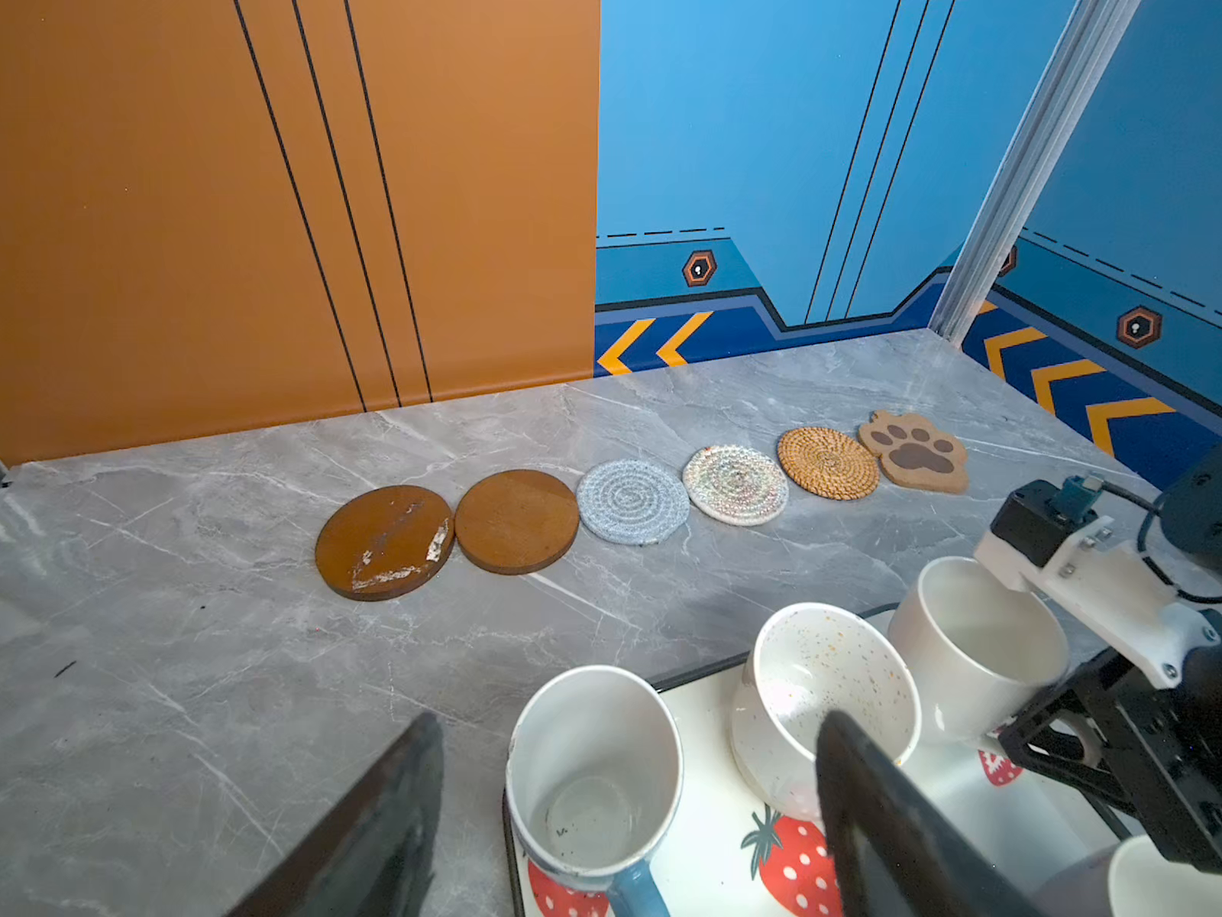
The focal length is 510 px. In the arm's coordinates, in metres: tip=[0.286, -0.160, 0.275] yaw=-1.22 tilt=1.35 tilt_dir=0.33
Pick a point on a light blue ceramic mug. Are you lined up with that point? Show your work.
Light blue ceramic mug: at (597, 740)
Going straight down, the gripper lands: below the picture
Error right in the picture ≈ 0.002 m
Error up in the picture ≈ 0.090 m
Picture right, in the arm's axes = (cos(yaw), sin(yaw)) = (cos(-1.22), sin(-1.22)) = (0.344, -0.939)
Picture up, in the arm's axes = (-sin(yaw), cos(yaw)) = (0.939, 0.344)
Move = error right × picture right + error up × picture up = 0.002 × (0.344, -0.939) + 0.090 × (0.939, 0.344) = (0.085, 0.029) m
Target = tip + move = (0.286, -0.160) + (0.085, 0.029) = (0.371, -0.131) m
Distance to move = √(0.085² + 0.029²) = 0.090 m
Lined up (within 0.02 m)? 0.090 ≥ 0.02, so no
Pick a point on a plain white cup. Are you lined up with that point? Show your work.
Plain white cup: at (821, 663)
Going straight down, the gripper lands: below the picture
Error right in the picture ≈ 0.148 m
Error up in the picture ≈ 0.136 m
Picture right, in the arm's axes = (cos(yaw), sin(yaw)) = (cos(-1.22), sin(-1.22)) = (0.344, -0.939)
Picture up, in the arm's axes = (-sin(yaw), cos(yaw)) = (0.939, 0.344)
Move = error right × picture right + error up × picture up = 0.148 × (0.344, -0.939) + 0.136 × (0.939, 0.344) = (0.179, -0.092) m
Target = tip + move = (0.286, -0.160) + (0.179, -0.092) = (0.465, -0.252) m
Distance to move = √(0.179² + (-0.092)²) = 0.201 m
Lined up (within 0.02 m)? 0.201 ≥ 0.02, so no
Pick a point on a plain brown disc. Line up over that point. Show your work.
Plain brown disc: at (383, 545)
Going straight down, the gripper lands: below the picture
Error right in the picture ≈ -0.180 m
Error up in the picture ≈ 0.245 m
Picture right, in the arm's axes = (cos(yaw), sin(yaw)) = (cos(-1.22), sin(-1.22)) = (0.344, -0.939)
Picture up, in the arm's axes = (-sin(yaw), cos(yaw)) = (0.939, 0.344)
Move = error right × picture right + error up × picture up = -0.180 × (0.344, -0.939) + 0.245 × (0.939, 0.344) = (0.168, 0.253) m
Target = tip + move = (0.286, -0.160) + (0.168, 0.253) = (0.454, 0.093) m
Distance to move = √(0.168² + 0.253²) = 0.304 m
Already lined up (within 0.02 m)? 0.304 ≥ 0.02, so no
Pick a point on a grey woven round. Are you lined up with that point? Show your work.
Grey woven round: at (632, 494)
Going straight down, the gripper lands: below the picture
Error right in the picture ≈ 0.028 m
Error up in the picture ≈ 0.318 m
Picture right, in the arm's axes = (cos(yaw), sin(yaw)) = (cos(-1.22), sin(-1.22)) = (0.344, -0.939)
Picture up, in the arm's axes = (-sin(yaw), cos(yaw)) = (0.939, 0.344)
Move = error right × picture right + error up × picture up = 0.028 × (0.344, -0.939) + 0.318 × (0.939, 0.344) = (0.308, 0.083) m
Target = tip + move = (0.286, -0.160) + (0.308, 0.083) = (0.594, -0.077) m
Distance to move = √(0.308² + 0.083²) = 0.319 m
Lined up (within 0.02 m)? 0.319 ≥ 0.02, so no
